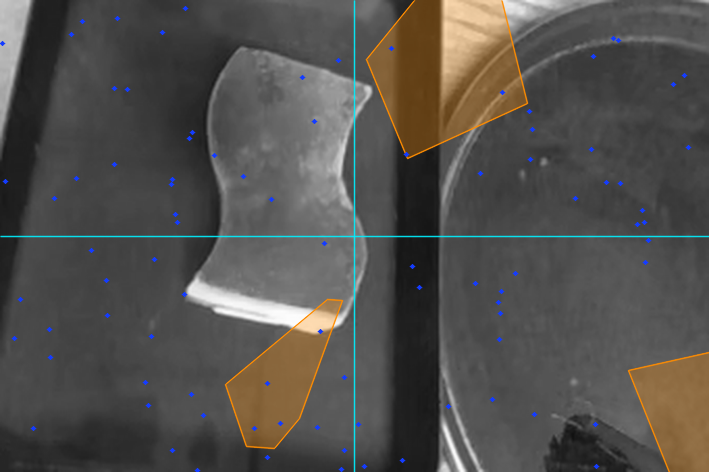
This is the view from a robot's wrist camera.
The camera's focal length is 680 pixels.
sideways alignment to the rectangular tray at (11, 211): Left by 105 millimeters.
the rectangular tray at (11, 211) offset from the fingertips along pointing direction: 182 millimeters.
